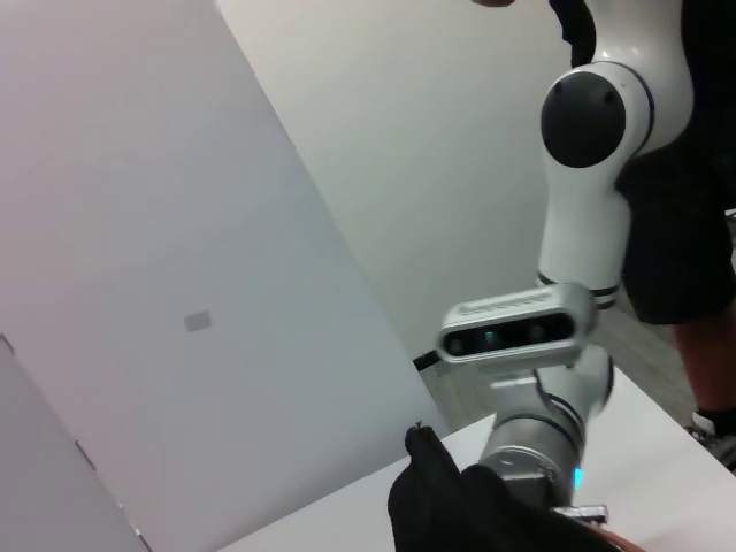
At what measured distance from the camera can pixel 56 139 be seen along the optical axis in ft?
2.628

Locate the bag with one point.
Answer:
[459,518]

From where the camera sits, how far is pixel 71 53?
2.586 feet

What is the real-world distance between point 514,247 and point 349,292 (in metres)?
1.784

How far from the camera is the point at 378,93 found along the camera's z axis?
2.368m

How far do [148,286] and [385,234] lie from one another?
5.524 ft

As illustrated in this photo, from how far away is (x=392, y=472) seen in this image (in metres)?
0.839

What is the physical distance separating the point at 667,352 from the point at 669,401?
0.273m

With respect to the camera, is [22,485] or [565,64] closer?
[22,485]

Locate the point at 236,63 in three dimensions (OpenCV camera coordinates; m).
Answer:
(-0.143, -0.249, 0.812)

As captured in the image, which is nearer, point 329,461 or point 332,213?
point 329,461

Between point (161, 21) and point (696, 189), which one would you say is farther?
point (696, 189)

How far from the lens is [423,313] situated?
256.1cm

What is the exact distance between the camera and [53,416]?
2.764 feet

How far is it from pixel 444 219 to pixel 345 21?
0.744 metres

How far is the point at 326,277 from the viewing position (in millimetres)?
864

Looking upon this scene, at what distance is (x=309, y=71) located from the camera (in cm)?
231.9

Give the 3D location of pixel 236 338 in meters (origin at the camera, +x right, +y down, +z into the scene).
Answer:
(-0.152, 0.073, 0.860)
